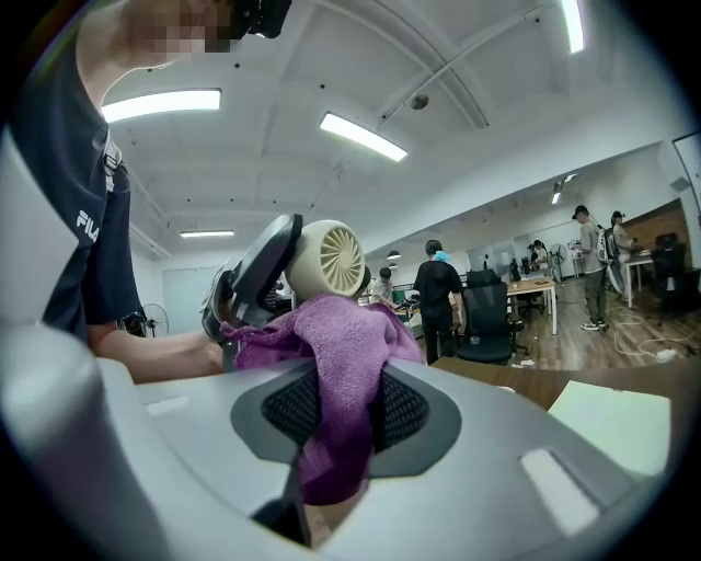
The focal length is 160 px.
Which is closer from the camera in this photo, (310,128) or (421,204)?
(310,128)

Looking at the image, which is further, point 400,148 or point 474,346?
point 400,148

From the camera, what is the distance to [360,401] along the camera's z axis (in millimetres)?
73

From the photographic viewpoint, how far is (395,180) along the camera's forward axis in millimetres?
3493

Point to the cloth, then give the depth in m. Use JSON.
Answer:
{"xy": [334, 363], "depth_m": 0.078}

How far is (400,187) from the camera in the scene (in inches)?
135.54

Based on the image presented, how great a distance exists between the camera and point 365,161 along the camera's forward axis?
3079 millimetres

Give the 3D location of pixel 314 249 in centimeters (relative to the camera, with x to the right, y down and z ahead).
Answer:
(-2.7, -1.9, 12.2)

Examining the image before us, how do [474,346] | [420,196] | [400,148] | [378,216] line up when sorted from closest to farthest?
[474,346], [400,148], [420,196], [378,216]

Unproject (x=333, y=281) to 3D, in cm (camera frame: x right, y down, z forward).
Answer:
(-1.4, 0.6, 13.4)

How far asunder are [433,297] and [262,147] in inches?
139.66

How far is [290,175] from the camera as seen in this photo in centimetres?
317.6

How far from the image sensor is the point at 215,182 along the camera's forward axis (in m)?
2.66

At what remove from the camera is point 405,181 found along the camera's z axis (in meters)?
3.29

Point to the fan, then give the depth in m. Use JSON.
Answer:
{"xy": [326, 262], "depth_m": 0.130}

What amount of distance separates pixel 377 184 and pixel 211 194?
4.07 metres

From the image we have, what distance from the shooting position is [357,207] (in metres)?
4.73

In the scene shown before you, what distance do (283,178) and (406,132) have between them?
264.3cm

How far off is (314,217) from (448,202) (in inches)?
152.98
